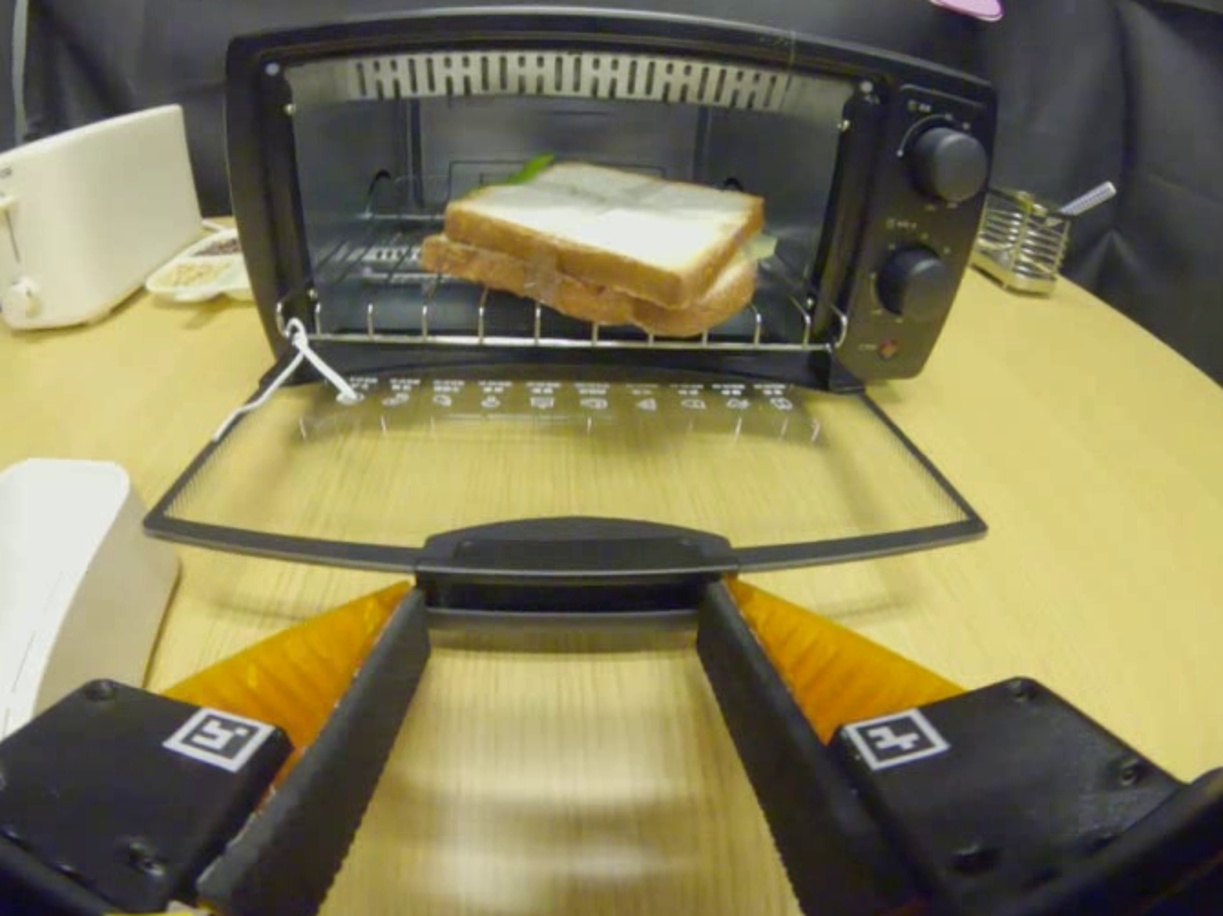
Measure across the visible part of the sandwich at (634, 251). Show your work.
Actual span: about 12.2 cm
Edges: (447, 216), (753, 274)
Span in the image = sqrt((753 - 447)^2 + (274 - 216)^2) = 311 px
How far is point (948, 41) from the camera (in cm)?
56.9
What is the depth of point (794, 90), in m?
0.213
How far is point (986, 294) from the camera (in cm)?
45.1
